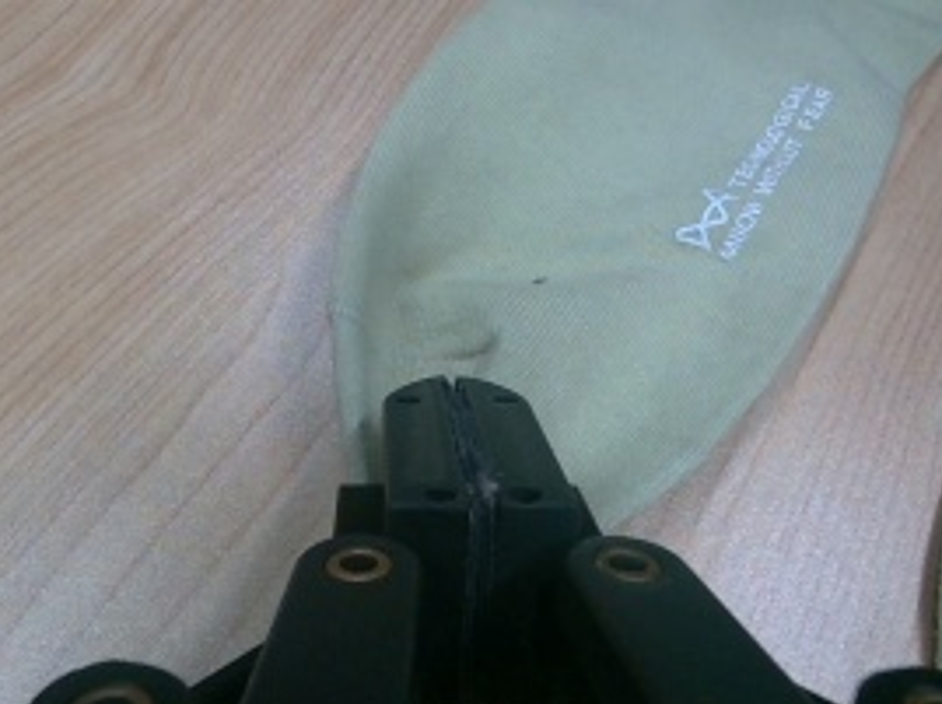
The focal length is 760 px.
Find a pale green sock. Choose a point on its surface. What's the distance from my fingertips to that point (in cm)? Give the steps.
Where the fingertips would meet: pixel (443, 471), depth ≈ 11.4 cm
Pale green sock: pixel (611, 201), depth ≈ 12.0 cm
Forward = object depth - fingertip depth = 12.0 - 11.4 = 0.6 cm
Right of the fingertips ≈ 2.7 cm
Down from the fingertips ≈ -4.2 cm
Distance = √(forward² + right² + down²) = √(0.6² + 2.7² + (-4.2)²) = 5.0 cm
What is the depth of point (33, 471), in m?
0.115
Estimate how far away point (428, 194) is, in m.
0.120
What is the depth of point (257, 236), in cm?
13.2
